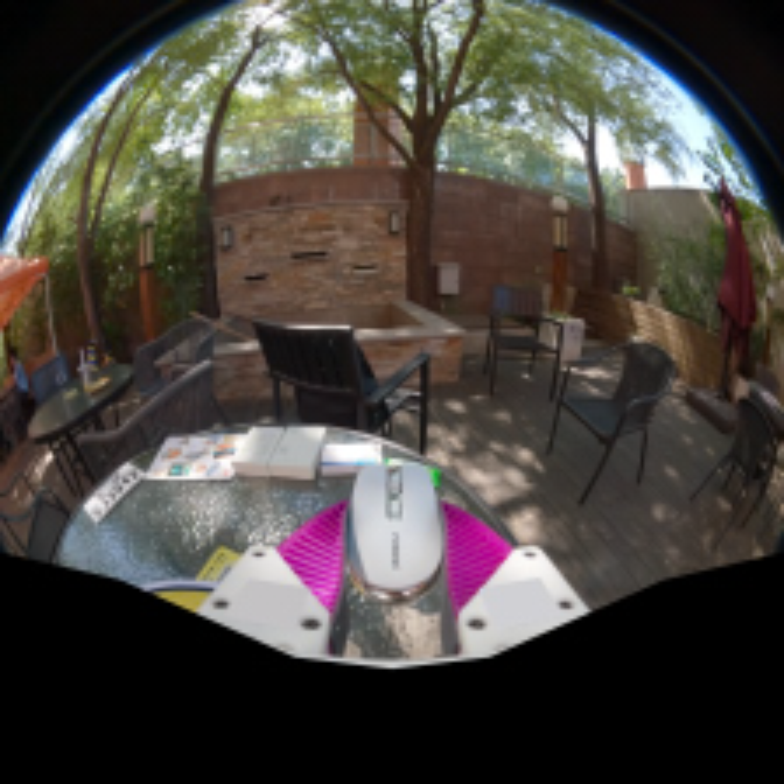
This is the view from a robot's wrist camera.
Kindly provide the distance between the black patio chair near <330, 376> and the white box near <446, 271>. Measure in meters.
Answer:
It's about 3.761 m.
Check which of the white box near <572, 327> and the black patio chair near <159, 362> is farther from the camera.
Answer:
That would be the white box.
